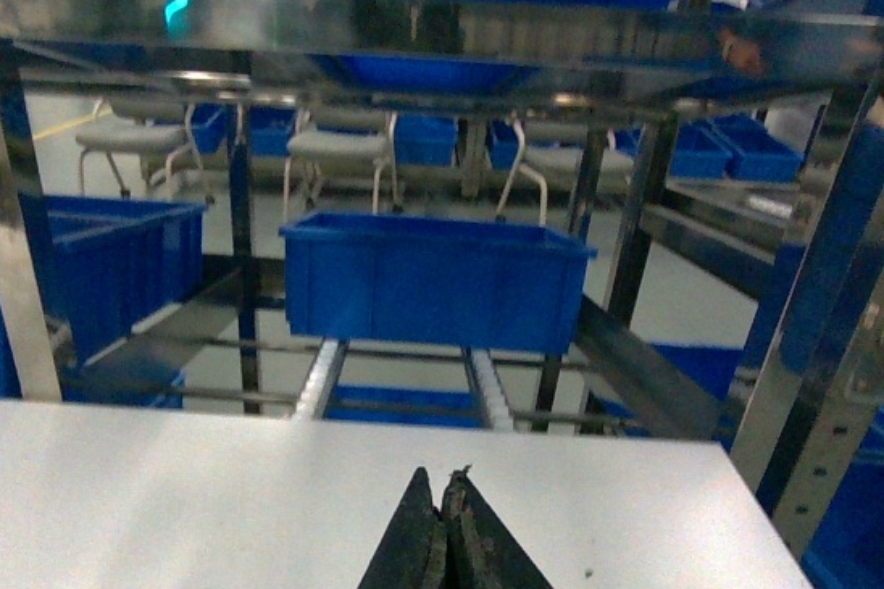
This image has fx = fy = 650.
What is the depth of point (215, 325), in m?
1.135
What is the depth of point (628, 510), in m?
0.501
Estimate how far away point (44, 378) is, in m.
0.589
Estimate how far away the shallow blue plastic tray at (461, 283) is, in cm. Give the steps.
Real size ≈ 44.8 cm
Edge pixels: (286, 271), (581, 292)
Apparent size = √((581 - 286)² + (292 - 271)²) = 296 px
Distance from the camera = focal length · real size / apparent size = 650 · 44.8 / 296 = 98.4 cm
